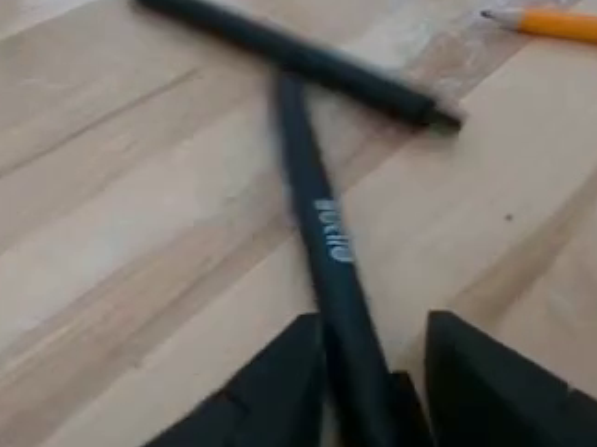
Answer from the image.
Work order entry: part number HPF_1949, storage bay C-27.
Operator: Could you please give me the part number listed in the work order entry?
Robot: HPF_1949
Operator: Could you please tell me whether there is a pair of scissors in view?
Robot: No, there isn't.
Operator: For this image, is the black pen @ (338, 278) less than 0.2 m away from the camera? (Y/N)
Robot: Y
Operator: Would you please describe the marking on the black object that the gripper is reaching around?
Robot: It has pale lettering printed along its side.
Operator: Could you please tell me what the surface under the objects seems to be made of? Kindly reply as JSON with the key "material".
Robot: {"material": "wood"}
